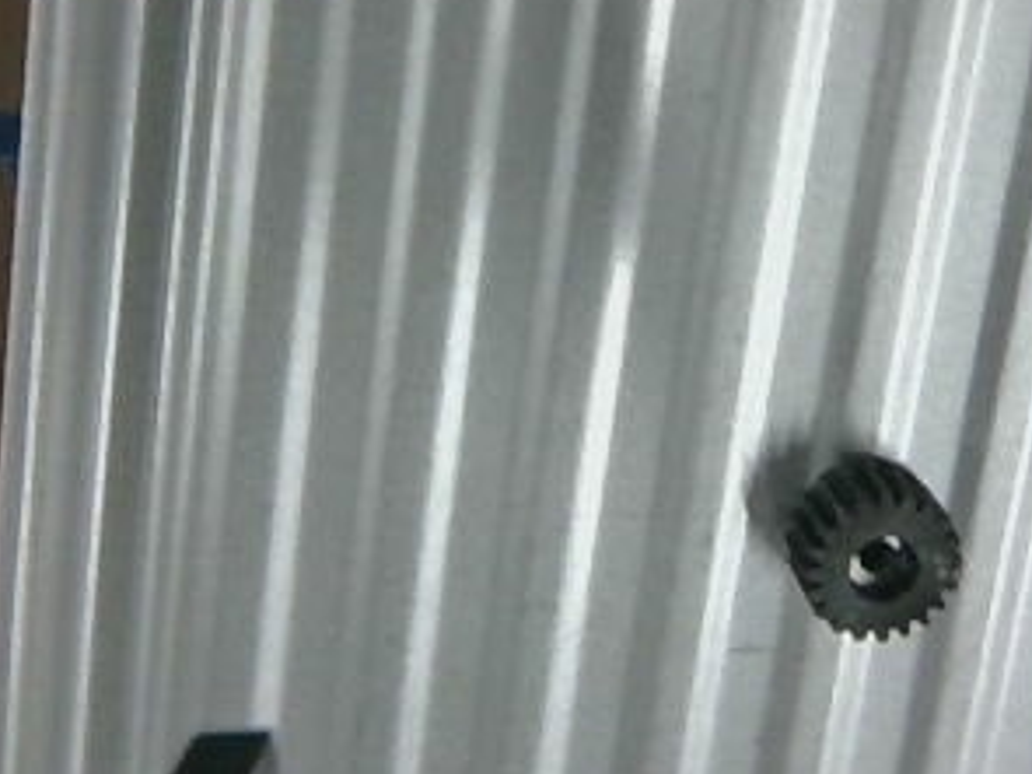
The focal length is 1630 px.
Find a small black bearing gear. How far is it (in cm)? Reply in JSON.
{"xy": [872, 548], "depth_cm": 21.5}
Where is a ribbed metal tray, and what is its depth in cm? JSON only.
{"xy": [641, 57], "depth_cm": 20.7}
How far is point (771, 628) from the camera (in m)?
0.22
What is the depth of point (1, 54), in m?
0.20
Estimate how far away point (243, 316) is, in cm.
21.1
